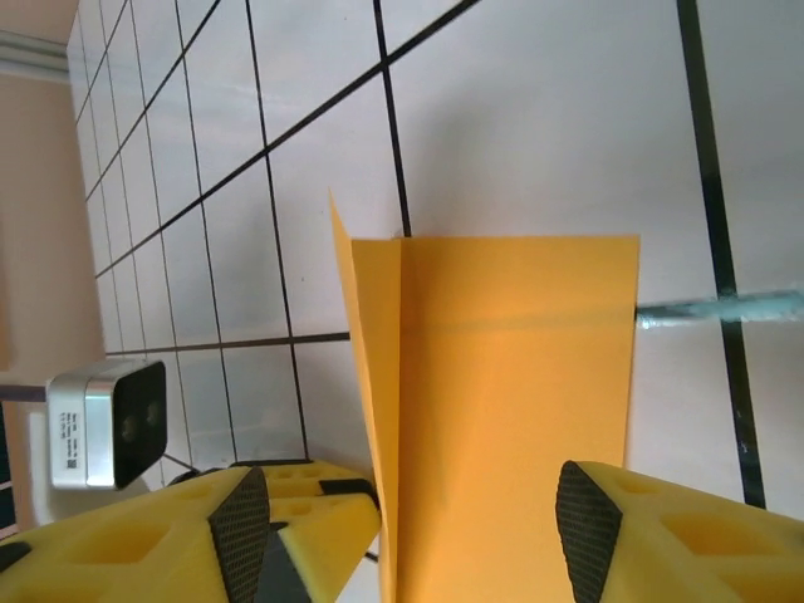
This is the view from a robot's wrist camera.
> Question for the scene: gripper goes 11 centimetres ahead in its facing direction — is the paper located at (x=493, y=344) still beyond it?
(A) Yes
(B) No
B
> Which direction, left or right, aligns the end effector with the paper located at (x=493, y=344)?
(A) right
(B) left
A
